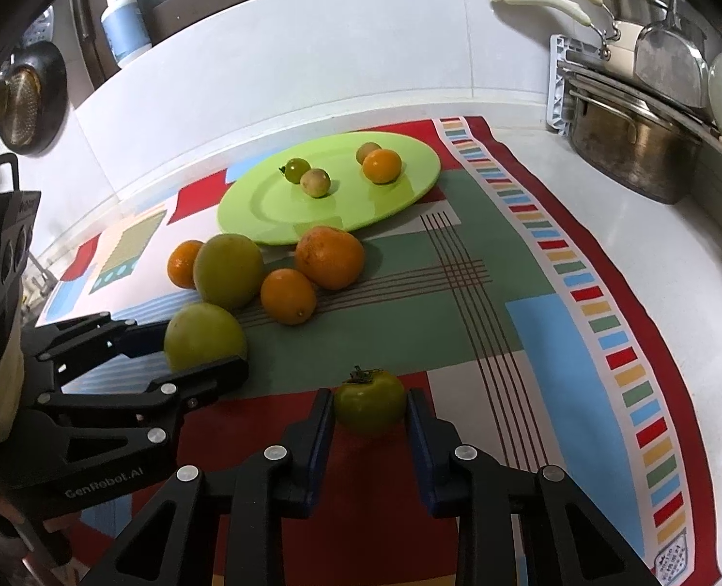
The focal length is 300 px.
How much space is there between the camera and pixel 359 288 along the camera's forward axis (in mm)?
188

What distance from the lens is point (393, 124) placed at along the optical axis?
1.144 feet

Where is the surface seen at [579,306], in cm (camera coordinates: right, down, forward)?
(13.5, 0.6, 14.9)

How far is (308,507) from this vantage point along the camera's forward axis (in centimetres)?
5.8

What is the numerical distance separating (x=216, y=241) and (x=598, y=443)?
0.248 metres

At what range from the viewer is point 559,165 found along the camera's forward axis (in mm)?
273

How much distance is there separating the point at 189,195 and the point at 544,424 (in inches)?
18.15

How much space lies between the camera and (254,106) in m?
0.330

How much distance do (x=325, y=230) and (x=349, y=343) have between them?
0.223 feet

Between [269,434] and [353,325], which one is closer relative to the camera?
[269,434]

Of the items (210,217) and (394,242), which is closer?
(394,242)

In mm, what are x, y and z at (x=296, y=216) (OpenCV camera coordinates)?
(-56, -67, 252)

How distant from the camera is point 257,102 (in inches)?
12.85

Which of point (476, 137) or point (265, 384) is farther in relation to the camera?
point (476, 137)

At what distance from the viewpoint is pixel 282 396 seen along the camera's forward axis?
14.7cm

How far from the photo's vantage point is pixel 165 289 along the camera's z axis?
233mm

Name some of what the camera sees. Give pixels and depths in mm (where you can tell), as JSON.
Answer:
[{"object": "small green persimmon", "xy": [370, 400], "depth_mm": 103}, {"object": "patterned mat", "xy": [534, 283], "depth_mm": 167}, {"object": "steel pot", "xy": [631, 147]}, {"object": "soap bottle", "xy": [125, 24]}]

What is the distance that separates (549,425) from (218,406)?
0.579ft
